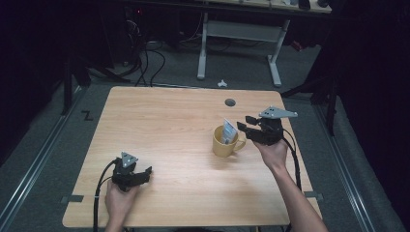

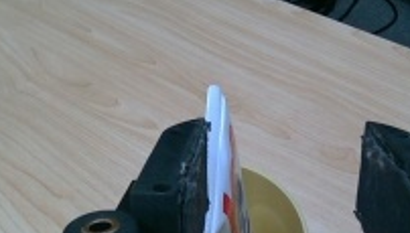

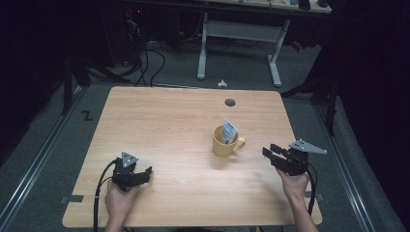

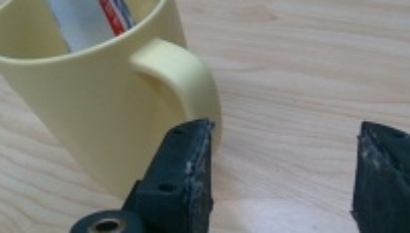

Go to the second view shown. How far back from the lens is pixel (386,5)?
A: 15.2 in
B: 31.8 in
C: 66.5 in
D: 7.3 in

C: 66.5 in

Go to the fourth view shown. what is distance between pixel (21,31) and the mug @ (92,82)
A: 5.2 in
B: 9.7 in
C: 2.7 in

C: 2.7 in

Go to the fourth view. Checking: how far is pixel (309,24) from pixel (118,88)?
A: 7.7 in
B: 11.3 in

A: 7.7 in

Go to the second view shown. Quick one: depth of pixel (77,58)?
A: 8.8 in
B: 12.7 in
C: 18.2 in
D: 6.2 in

C: 18.2 in

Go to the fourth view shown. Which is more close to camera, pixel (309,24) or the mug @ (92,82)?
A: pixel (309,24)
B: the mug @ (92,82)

B: the mug @ (92,82)

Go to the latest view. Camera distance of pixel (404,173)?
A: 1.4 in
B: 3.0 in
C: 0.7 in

B: 3.0 in

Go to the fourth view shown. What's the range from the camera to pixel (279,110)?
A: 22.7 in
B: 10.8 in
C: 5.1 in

B: 10.8 in

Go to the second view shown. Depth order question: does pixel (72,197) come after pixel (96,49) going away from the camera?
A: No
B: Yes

A: No

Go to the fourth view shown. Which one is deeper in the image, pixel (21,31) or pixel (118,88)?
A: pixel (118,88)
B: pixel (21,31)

B: pixel (21,31)

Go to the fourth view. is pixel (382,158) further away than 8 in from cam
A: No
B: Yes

A: No

